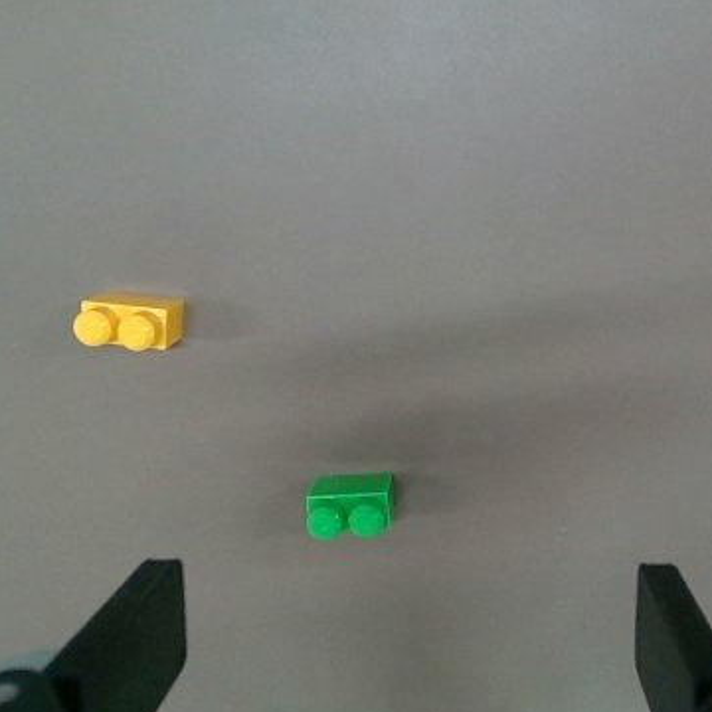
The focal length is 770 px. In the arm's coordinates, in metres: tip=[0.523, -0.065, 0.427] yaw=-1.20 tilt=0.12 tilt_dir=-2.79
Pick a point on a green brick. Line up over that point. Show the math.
Green brick: at (358, 503)
Spot straight below the gripper: (450, 253)
Offset right in the image ≈ -0.074 m
Offset up in the image ≈ -0.185 m
Image right, in the arm's axes = (cos(yaw), sin(yaw)) = (cos(-1.20), sin(-1.20)) = (0.362, -0.932)
Image up, in the arm's axes = (-sin(yaw), cos(yaw)) = (0.932, 0.362)
Move = offset right × image right + offset up × image up = -0.074 × (0.362, -0.932) + (-0.185) × (0.932, 0.362) = (-0.199, 0.002) m
Target = tip + move = (0.523, -0.065) + (-0.199, 0.002) = (0.324, -0.063) m
Length of the move = √((-0.199)² + 0.002²) = 0.199 m
Lined up to begin with (within 0.02 m)? 0.199 ≥ 0.02, so no
